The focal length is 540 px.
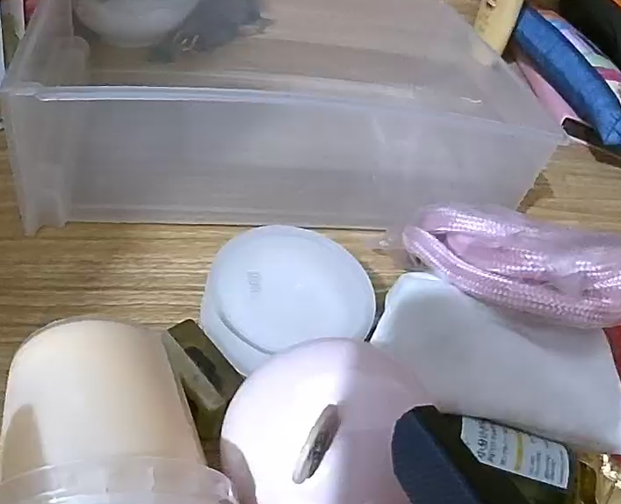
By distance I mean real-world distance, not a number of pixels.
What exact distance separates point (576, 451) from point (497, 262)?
75mm

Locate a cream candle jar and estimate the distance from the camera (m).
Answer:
(97, 455), 0.108 m

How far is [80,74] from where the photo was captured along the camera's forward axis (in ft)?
0.992

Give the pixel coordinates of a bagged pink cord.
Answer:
(529, 266)

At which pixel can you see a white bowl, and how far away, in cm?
(137, 7), 30.0 cm

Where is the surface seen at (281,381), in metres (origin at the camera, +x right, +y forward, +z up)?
(-0.007, 0.140, -0.034)

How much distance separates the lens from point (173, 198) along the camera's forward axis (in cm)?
23.0

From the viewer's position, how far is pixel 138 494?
0.330 ft

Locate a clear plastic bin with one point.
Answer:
(283, 156)

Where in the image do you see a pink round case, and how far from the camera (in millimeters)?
(318, 446), 130 millimeters

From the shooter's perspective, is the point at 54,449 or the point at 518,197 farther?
the point at 518,197

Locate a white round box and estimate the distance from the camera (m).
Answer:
[287,297], 0.194 m

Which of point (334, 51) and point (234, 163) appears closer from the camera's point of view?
point (234, 163)

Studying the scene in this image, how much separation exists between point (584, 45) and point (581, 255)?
31.1cm

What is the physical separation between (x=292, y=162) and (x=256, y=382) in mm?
113

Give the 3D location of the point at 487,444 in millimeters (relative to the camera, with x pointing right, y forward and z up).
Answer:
(58, 156, -58)

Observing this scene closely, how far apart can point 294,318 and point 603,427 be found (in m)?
0.121

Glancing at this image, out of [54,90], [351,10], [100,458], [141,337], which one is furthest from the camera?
[351,10]

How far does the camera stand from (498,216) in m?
0.225

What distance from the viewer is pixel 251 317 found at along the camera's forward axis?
7.25 inches

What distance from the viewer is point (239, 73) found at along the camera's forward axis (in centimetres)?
35.2

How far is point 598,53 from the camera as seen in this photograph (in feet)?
1.317

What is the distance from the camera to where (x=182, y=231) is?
0.243 m
